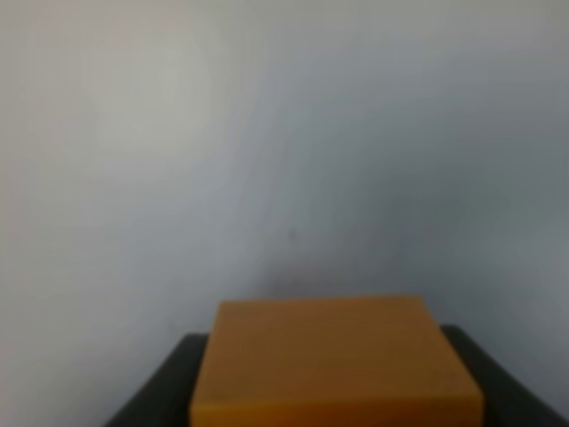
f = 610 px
measured depth of point <299, 134> ... 16.4 centimeters
Distance (the orange cube located at <336, 373>, point <260, 353>) ... 1.5 centimeters
point <465, 14> farther than the orange cube located at <336, 373> by ... 6.1 centimeters
